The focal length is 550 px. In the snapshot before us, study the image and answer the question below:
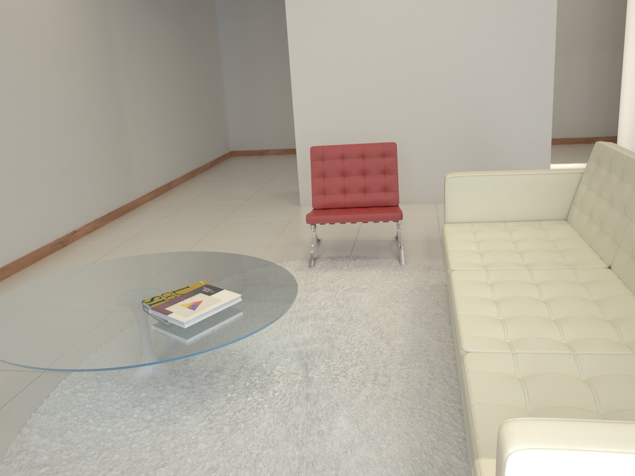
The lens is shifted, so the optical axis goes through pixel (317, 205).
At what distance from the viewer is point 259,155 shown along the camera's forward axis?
30.6 ft

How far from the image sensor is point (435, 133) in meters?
5.40

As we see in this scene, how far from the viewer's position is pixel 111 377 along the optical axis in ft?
8.99

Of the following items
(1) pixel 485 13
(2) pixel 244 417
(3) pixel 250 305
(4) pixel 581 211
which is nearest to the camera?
(2) pixel 244 417

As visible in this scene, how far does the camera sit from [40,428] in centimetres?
237

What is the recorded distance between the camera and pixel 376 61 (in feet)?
17.4

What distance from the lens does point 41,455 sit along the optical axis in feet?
7.22

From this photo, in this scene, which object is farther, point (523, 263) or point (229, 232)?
point (229, 232)

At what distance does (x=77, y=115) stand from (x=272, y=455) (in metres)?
4.15

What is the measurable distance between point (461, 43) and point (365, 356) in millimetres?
3467

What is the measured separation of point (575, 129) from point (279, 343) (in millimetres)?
7097

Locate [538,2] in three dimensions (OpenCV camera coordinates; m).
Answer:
(1.99, -1.83, 4.94)

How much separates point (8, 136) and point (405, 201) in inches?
142

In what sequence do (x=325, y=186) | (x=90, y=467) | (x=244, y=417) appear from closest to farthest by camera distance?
1. (x=90, y=467)
2. (x=244, y=417)
3. (x=325, y=186)

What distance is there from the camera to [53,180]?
485cm

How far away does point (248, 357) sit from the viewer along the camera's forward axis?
2823 mm

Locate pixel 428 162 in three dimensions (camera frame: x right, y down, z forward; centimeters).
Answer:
(111, -43, 548)

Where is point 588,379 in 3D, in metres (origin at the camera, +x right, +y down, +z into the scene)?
(0.87, 0.56, 1.75)

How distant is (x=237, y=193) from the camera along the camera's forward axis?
21.7 ft

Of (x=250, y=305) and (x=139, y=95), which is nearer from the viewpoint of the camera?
(x=250, y=305)

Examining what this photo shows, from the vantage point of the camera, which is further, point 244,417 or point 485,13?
point 485,13

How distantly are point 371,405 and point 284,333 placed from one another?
0.83 meters

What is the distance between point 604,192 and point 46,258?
13.9 ft
